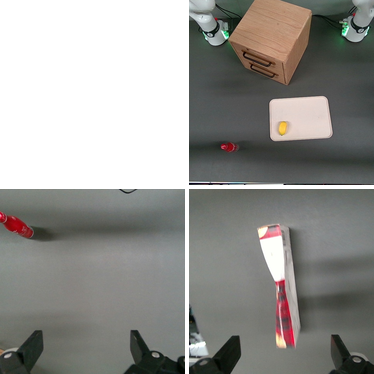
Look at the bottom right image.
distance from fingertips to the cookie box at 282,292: 0.13m
